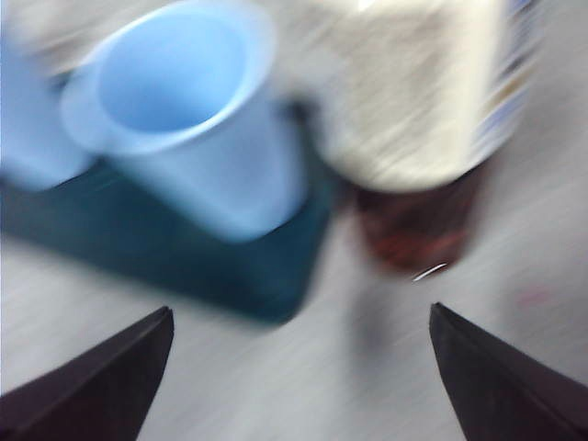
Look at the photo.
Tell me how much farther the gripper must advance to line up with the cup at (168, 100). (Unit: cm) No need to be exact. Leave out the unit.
12

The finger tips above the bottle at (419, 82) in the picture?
no

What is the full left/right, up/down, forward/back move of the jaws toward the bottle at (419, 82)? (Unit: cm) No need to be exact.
3 right, then 7 up, then 0 forward

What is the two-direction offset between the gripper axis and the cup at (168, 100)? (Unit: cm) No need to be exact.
7 left, then 5 up

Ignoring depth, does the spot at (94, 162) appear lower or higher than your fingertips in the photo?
higher

